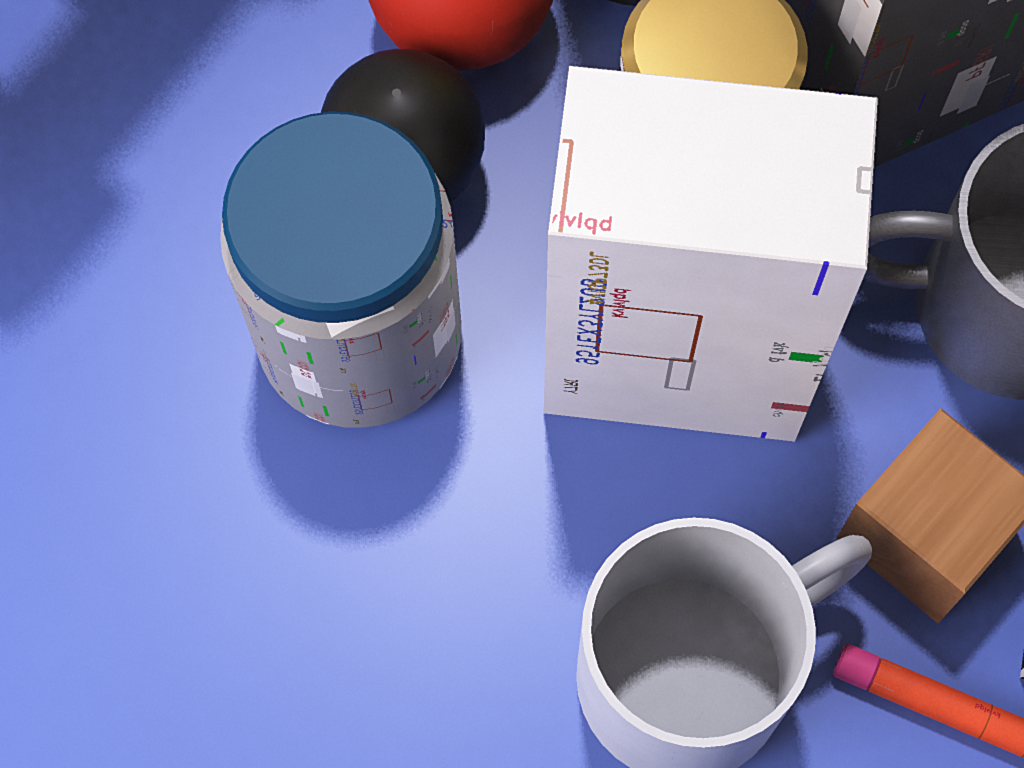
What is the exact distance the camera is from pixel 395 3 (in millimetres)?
759

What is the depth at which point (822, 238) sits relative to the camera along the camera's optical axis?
23.39 inches

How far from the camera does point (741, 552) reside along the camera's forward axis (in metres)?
0.673

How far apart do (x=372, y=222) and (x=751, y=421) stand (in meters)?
0.177

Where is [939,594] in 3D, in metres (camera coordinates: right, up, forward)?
(0.157, -0.077, 0.700)

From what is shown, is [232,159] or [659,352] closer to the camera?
[659,352]

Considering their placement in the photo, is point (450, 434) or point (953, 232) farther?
point (450, 434)

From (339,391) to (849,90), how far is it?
221mm

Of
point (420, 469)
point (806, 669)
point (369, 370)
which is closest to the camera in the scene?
point (806, 669)

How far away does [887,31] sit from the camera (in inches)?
26.51

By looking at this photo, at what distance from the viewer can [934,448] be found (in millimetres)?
698

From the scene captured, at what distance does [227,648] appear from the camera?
725mm

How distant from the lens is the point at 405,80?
733mm

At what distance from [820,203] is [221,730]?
0.300 m

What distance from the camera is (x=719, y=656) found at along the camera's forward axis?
0.718 m

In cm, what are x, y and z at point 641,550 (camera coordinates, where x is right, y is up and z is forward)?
(4.5, -5.8, 67.0)

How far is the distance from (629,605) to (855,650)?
0.282 feet
